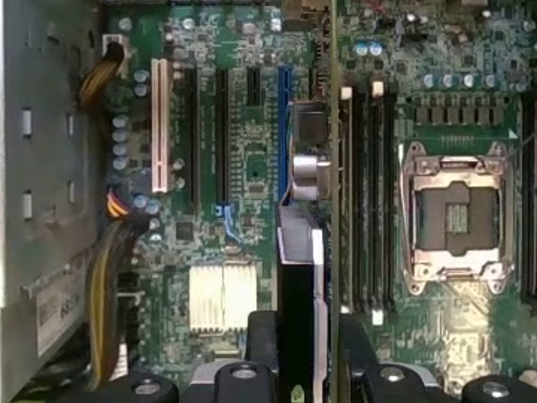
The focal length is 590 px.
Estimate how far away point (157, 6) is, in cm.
38.9
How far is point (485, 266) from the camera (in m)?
0.393
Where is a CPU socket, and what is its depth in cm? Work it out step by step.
Position in the image: (457, 196)
Opposite edges: (456, 155), (456, 278)
Size in pixels = 278 - 155 = 123 px
True size ≈ 8.2 cm
Depth = focal length * true size / size in pixels = 590 * 8.2 / 123 = 39.3 cm
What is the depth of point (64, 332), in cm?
33.0
